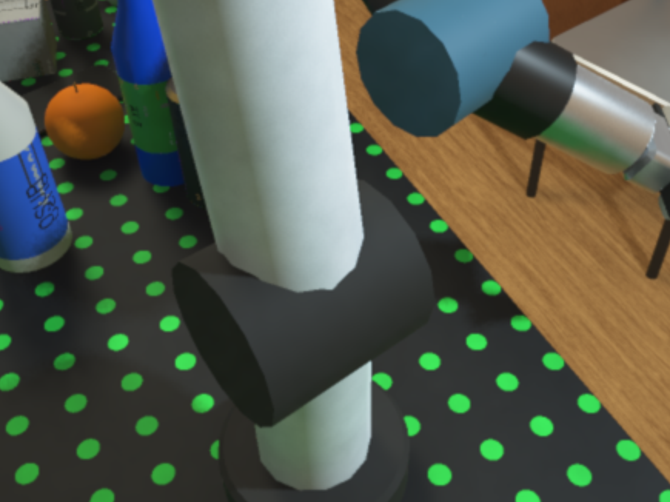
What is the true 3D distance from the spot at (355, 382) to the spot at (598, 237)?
168.1 cm.
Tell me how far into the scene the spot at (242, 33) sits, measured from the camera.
29.2 cm.
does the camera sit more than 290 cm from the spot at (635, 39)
No.
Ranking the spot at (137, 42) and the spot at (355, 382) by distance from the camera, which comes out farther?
The spot at (137, 42).
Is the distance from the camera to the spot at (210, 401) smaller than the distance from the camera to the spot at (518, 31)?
No.
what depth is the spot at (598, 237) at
198.1 cm.
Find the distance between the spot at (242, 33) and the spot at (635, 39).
170.2 cm.
